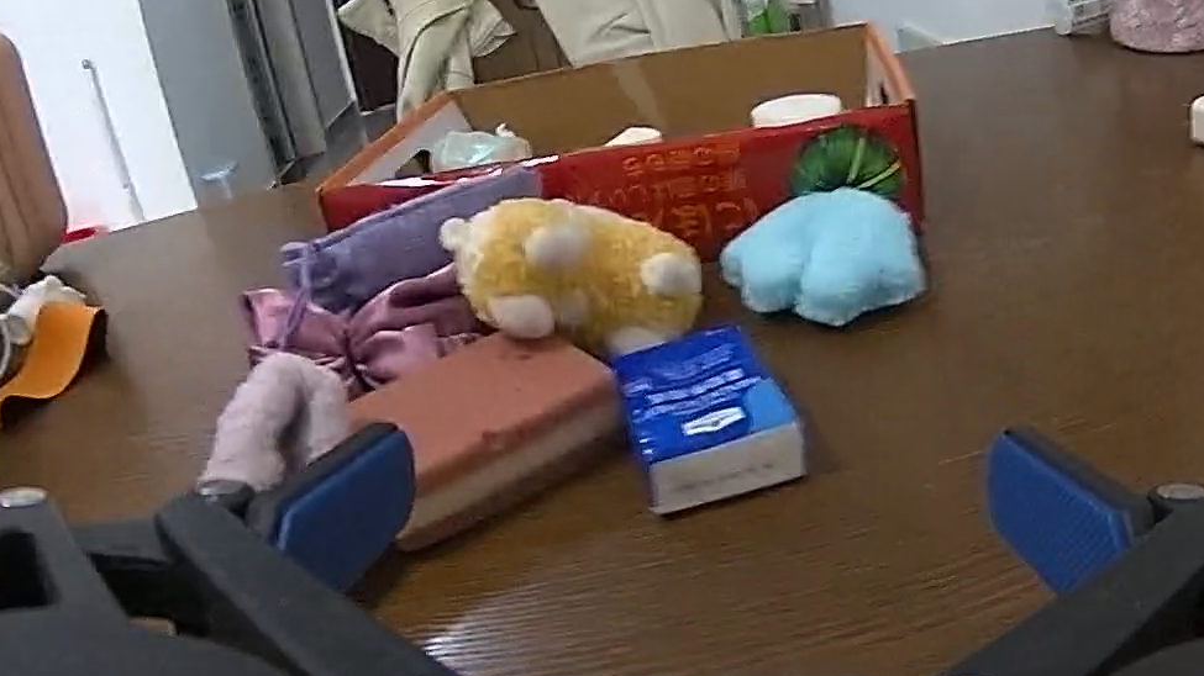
Grasp planning: width of the blue plush, in metres?
Answer: 0.082
How far from the camera would you say the blue plush is, in metres?
Answer: 0.393
